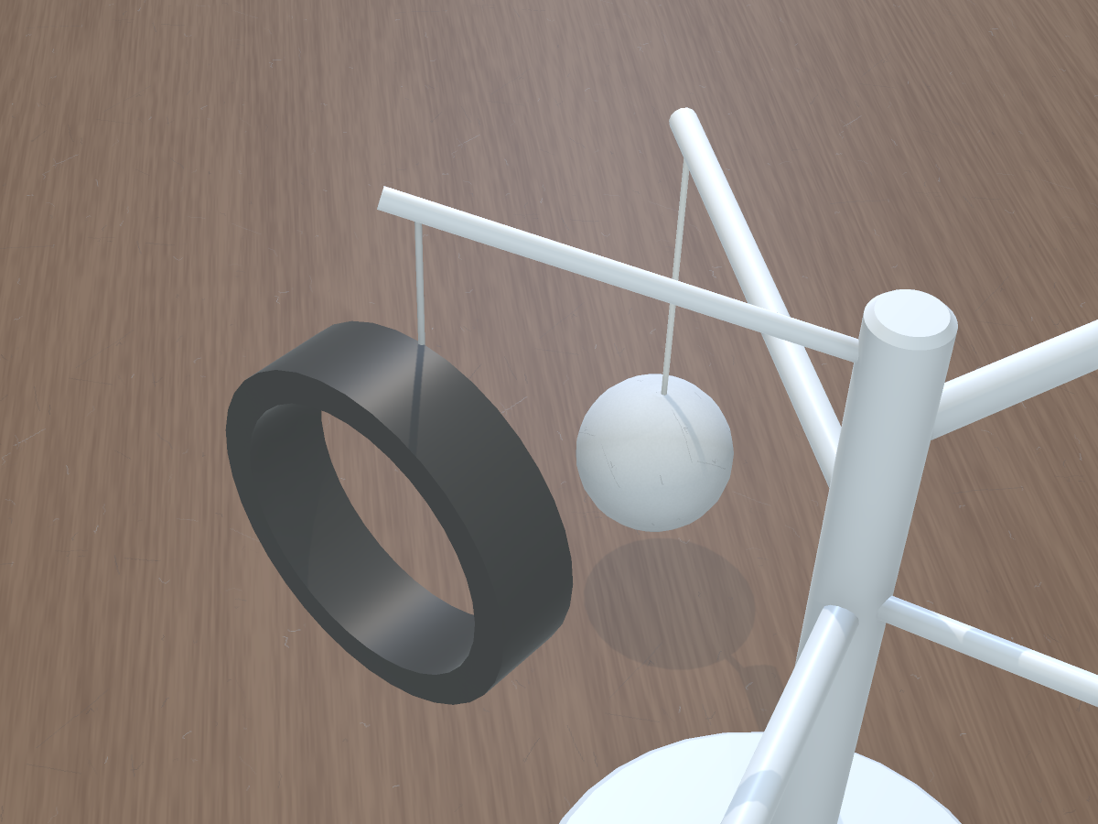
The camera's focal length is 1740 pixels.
### The ball @ [654, 453] and point [16, 217]: which one is nearer to the camera?
ball @ [654, 453]

### What's the camera's distance to point [678, 402]? (in cm) Leave out the unit.
60.6

### How far does the camera sit from point [886, 418]? (in cm) Leave out the unit.
38.2

### Point [565, 89] further away than point [430, 441]?
yep

